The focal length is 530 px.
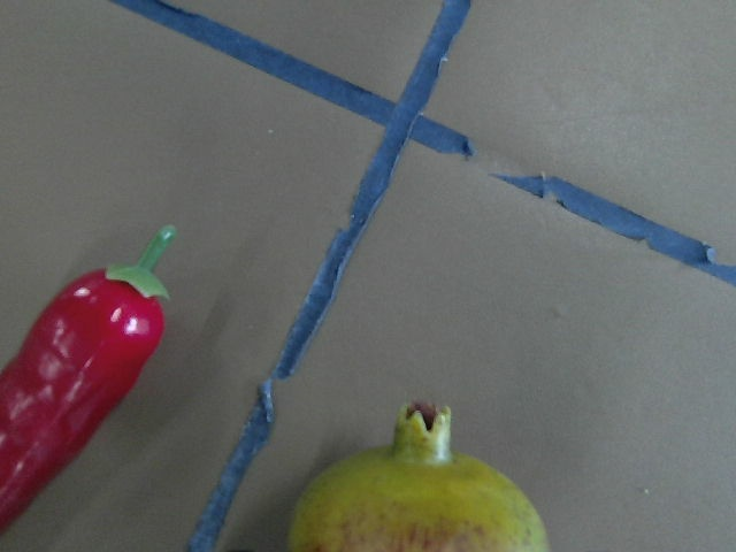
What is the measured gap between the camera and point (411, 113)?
0.657 feet

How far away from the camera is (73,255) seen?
0.190 meters

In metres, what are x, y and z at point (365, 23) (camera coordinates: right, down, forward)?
(-0.002, -0.096, 0.204)

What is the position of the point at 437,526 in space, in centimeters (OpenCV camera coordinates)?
(1.5, 5.7, 12.1)

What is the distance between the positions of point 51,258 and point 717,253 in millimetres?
244

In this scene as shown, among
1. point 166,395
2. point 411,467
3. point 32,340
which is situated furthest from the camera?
point 166,395

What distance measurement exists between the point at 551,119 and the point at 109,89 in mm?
166

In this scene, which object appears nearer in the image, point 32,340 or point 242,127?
point 32,340

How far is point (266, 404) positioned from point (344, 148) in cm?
9.7

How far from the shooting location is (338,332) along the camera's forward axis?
190 millimetres

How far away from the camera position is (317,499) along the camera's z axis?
0.131 m

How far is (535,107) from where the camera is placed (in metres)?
0.203

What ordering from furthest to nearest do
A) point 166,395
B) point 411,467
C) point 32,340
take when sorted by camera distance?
point 166,395 → point 32,340 → point 411,467

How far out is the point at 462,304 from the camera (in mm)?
194

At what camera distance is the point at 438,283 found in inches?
7.64

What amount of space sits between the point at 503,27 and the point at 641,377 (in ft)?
0.466

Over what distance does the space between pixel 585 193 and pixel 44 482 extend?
0.210 metres

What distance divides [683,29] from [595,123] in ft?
0.179

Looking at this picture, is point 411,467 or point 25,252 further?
point 25,252

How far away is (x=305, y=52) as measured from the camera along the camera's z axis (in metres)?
0.201

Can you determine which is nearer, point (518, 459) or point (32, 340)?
point (32, 340)

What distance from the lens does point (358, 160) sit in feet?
0.648

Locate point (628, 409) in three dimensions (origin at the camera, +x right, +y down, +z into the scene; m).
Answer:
(0.093, 0.049, 0.192)
